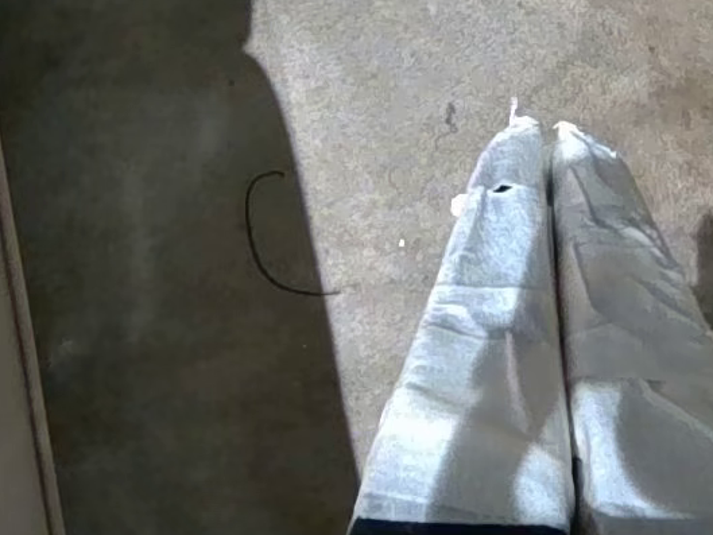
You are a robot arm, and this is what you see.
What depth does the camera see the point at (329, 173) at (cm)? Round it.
Estimated at 59 centimeters.
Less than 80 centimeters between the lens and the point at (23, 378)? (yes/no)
Yes
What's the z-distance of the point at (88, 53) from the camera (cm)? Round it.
Its depth is about 60 centimeters.
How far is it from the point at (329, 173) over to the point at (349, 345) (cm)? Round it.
They're about 12 centimeters apart.
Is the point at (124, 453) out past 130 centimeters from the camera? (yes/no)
No
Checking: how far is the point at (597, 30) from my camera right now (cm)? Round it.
Depth: 56 centimeters.
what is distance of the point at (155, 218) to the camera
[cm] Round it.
Depth: 60 centimeters.
